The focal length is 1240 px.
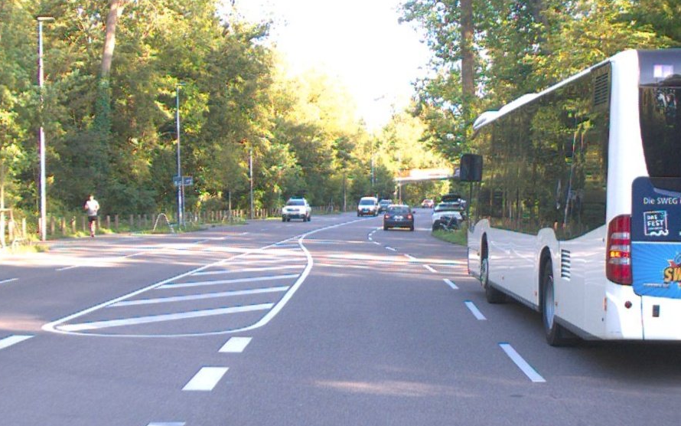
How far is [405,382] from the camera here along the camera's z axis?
11.3 metres

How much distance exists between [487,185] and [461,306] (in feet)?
6.31

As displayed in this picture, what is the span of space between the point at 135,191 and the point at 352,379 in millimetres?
69825

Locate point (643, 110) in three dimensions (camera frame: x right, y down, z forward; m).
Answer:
(2.49, -0.80, 10.08)

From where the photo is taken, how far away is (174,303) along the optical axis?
20.1 metres

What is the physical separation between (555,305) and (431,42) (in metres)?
40.1

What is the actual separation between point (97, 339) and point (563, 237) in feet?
18.6

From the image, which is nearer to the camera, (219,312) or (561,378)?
(561,378)

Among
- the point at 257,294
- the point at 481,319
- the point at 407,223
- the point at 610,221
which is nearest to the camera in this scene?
the point at 610,221

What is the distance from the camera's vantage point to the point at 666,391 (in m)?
10.9

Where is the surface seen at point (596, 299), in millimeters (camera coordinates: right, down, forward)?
(2414, 777, 11574)

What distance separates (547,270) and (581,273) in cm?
191

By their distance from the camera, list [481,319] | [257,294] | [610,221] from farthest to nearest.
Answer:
[257,294], [481,319], [610,221]

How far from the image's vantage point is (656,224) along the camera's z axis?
10.0m

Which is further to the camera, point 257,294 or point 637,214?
point 257,294

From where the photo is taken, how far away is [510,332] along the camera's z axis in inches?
631

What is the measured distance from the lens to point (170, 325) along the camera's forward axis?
54.7 feet

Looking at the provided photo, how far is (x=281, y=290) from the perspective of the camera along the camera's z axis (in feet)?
76.3

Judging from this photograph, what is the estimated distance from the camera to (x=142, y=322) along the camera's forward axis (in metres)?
17.0

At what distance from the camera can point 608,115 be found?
11186mm

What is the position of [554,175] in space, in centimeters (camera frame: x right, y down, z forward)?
(246, -40, 1414)

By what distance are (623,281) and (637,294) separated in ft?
1.41
